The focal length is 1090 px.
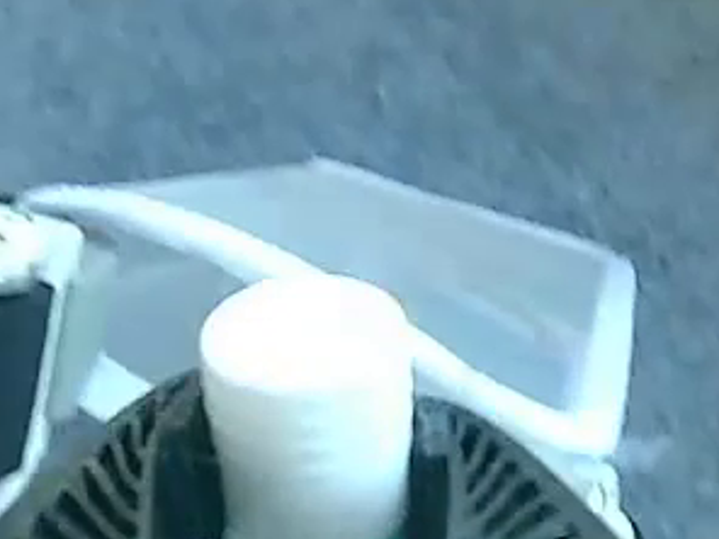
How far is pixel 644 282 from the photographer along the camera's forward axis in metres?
0.378

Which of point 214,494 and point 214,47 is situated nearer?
point 214,494

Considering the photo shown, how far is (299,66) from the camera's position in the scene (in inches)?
17.50

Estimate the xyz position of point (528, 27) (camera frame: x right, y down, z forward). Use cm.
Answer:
(6.8, -9.7, 43.5)

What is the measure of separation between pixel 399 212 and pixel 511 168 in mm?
45

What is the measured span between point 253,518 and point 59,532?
22 millimetres

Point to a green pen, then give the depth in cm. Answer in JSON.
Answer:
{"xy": [304, 375], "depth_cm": 10.3}

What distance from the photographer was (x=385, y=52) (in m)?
0.441

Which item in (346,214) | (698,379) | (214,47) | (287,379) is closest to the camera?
(287,379)

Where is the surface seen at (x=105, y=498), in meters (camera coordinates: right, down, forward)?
(-0.024, 0.021, 0.104)

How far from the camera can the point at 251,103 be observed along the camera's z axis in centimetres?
44.0

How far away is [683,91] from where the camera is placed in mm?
410

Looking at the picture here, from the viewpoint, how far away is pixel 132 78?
1.496ft

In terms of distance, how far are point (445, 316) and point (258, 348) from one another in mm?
271

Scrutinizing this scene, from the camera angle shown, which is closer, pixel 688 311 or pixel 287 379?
pixel 287 379

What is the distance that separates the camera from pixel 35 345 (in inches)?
6.35

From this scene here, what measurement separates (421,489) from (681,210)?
297 millimetres

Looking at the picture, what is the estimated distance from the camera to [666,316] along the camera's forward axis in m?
0.371
